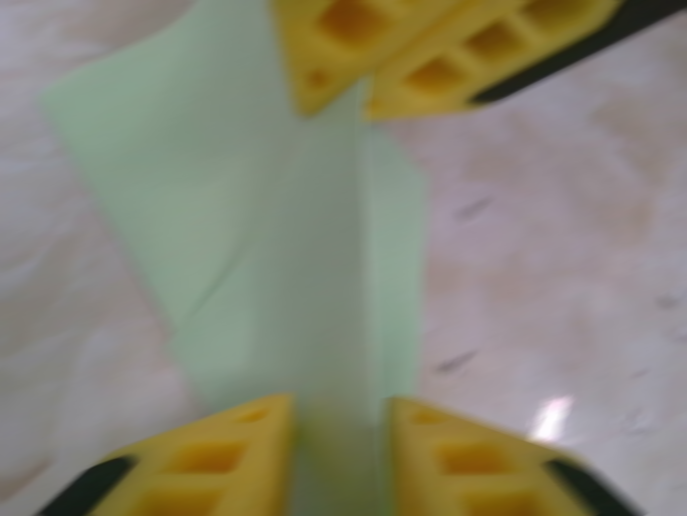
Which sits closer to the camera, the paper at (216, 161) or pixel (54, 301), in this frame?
pixel (54, 301)
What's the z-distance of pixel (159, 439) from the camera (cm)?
7.0
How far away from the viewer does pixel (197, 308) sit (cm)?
11.7
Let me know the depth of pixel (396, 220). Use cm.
13.7
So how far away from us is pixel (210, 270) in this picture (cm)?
12.1
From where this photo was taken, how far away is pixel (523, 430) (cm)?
11.4
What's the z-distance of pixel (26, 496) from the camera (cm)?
9.6
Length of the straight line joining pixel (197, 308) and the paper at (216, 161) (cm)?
4.8
